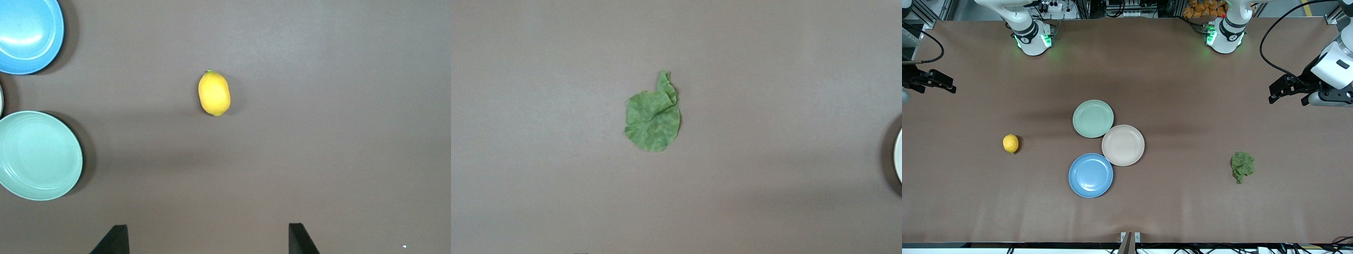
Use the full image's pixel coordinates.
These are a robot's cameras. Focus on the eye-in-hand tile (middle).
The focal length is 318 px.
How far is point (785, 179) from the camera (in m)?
0.614
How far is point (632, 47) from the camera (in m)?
0.590
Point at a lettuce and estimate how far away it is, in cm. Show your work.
Pixel: (653, 118)
Edges: (625, 111), (680, 111)
Apparent size = 680 - 625 = 55 px
Real size ≈ 10.1 cm
Distance = focal length * real size / apparent size = 318 * 10.1 / 55 = 58.4 cm
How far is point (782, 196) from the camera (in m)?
0.616
